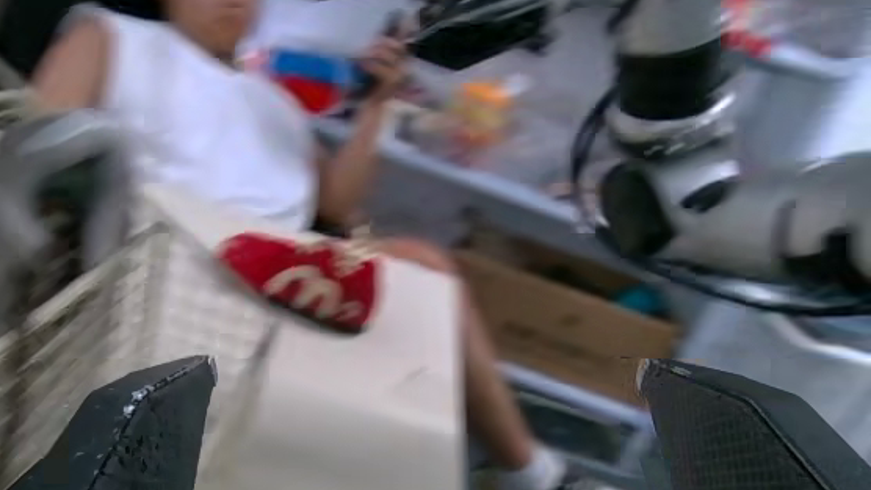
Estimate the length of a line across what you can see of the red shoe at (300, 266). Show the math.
Actual size ≈ 15.7 cm
Edges: (232, 236), (375, 300)
Apparent size = √((375 − 232)² + (300 − 236)²) = 157 px
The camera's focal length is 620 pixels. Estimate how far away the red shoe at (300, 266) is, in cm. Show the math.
Depth = focal length × actual size / apparent size = 620 × 15.7 / 157 = 62.0 cm
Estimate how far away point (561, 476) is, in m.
1.065
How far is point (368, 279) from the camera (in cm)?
58.7
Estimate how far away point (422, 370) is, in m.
0.582
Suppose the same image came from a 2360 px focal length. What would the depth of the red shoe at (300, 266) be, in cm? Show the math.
Depth = focal length × actual size / apparent size = 2360 × 15.7 / 157 = 236.0 cm
